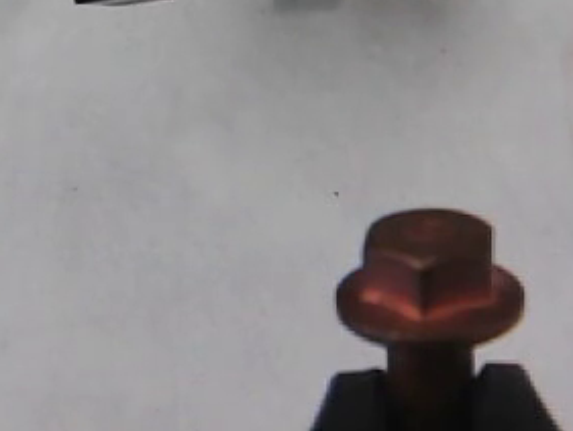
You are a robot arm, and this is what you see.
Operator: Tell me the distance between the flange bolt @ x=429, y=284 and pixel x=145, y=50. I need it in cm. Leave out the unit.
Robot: 28
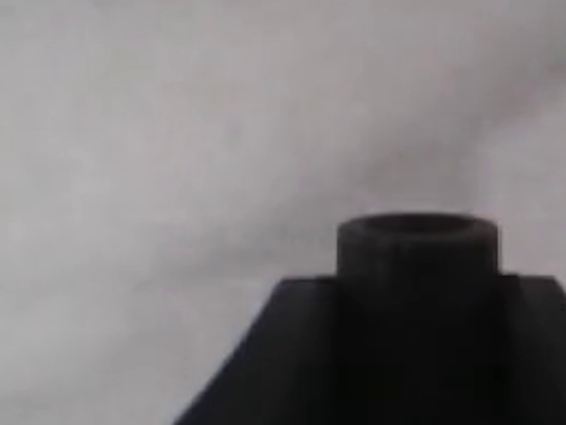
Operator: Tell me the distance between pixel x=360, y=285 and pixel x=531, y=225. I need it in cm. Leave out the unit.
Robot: 4
